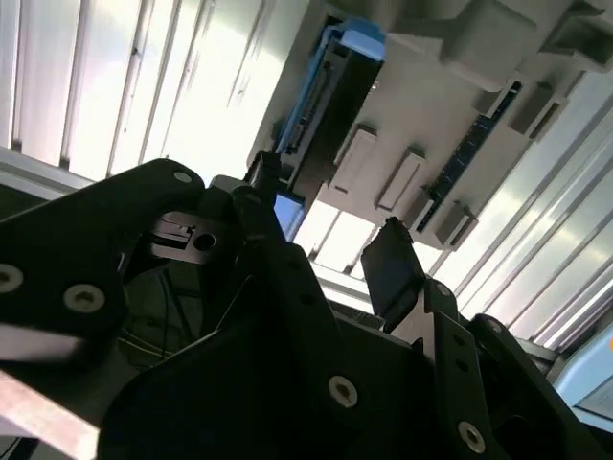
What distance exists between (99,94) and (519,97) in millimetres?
334

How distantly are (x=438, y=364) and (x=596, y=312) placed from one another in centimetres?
44.6

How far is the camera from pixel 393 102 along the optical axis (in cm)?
29.7

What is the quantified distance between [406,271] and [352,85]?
3.03 inches

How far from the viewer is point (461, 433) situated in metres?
0.066

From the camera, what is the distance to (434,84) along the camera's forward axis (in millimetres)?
292

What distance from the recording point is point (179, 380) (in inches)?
2.45

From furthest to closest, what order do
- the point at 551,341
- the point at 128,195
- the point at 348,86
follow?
the point at 551,341
the point at 348,86
the point at 128,195

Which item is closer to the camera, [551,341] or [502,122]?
[502,122]

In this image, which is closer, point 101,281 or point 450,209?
point 101,281

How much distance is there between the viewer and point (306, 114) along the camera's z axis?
16.0cm

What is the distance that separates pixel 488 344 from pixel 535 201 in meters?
0.296

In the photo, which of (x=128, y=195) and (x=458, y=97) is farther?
(x=458, y=97)

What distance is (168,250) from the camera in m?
0.104

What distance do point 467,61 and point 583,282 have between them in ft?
1.146

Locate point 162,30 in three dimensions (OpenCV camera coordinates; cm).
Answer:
(-10.6, -14.8, 28.1)

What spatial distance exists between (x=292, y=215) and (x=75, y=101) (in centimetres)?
24.3

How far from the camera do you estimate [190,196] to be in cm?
10.2

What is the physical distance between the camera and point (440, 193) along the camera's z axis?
31.7 centimetres

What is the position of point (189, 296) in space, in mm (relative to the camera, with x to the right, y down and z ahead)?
(-403, 238, 1325)

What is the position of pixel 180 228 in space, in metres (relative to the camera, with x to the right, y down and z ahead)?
(-0.033, 0.000, 0.102)

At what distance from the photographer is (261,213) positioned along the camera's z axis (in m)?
0.109

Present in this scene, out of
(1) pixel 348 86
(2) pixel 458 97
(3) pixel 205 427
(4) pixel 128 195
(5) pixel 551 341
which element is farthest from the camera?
(5) pixel 551 341
